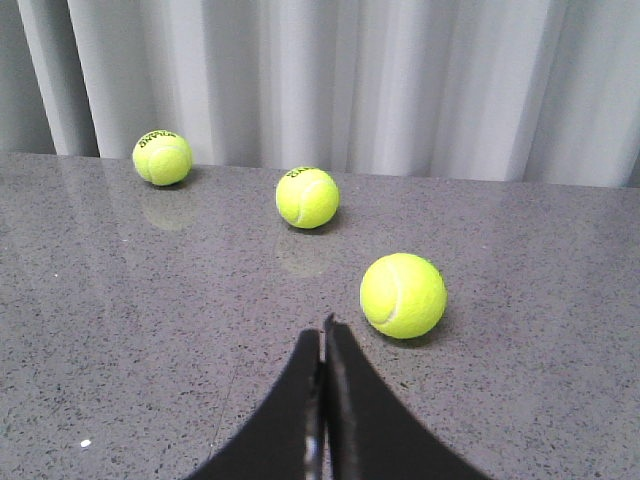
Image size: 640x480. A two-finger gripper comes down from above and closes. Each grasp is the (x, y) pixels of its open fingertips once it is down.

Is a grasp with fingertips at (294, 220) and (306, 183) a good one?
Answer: Yes

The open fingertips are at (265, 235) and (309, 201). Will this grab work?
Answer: No

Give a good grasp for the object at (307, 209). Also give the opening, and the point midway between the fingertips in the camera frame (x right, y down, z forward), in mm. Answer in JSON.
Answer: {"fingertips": [[272, 209], [345, 194]], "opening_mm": 87, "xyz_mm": [-7, -29, 525]}

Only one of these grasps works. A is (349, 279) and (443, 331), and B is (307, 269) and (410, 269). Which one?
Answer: A

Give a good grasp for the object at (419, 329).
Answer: [[348, 298], [460, 299]]

